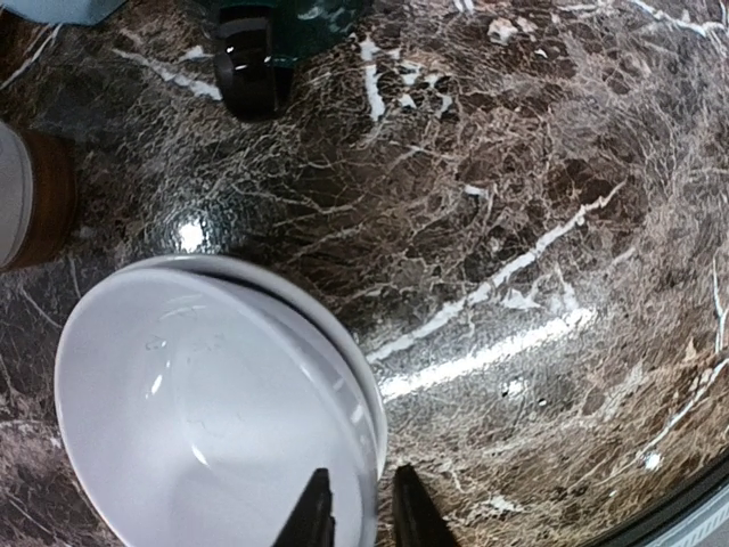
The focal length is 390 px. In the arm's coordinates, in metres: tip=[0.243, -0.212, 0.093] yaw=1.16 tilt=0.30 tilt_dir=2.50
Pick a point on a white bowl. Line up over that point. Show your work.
White bowl: pixel (201, 413)
Where the gripper would land: (349, 373)
Error right in the image ≈ -0.056 m
Error up in the image ≈ -0.001 m
Image right, in the arm's axes = (cos(yaw), sin(yaw)) = (cos(1.16), sin(1.16)) = (0.399, 0.917)
Image up, in the arm's axes = (-sin(yaw), cos(yaw)) = (-0.917, 0.399)
Move = error right × image right + error up × image up = -0.056 × (0.399, 0.917) + (-0.001) × (-0.917, 0.399) = (-0.021, -0.052) m
New position = tip + move = (0.243, -0.212) + (-0.021, -0.052) = (0.222, -0.264) m
Length of the move = √((-0.021)² + (-0.052)²) = 0.056 m
Lined up to begin with (within 0.02 m)? 0.056 ≥ 0.02, so no
